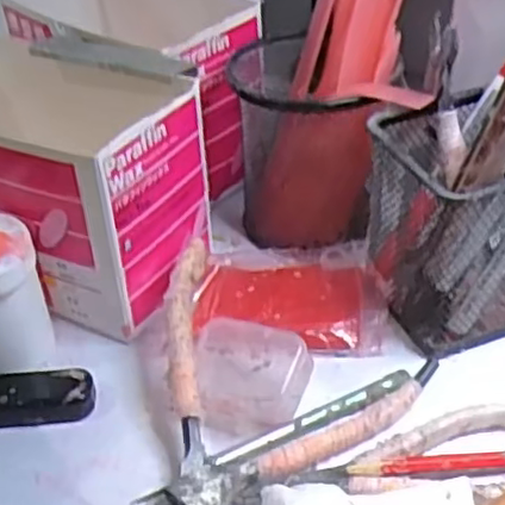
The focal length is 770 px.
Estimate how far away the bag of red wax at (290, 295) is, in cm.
40.3
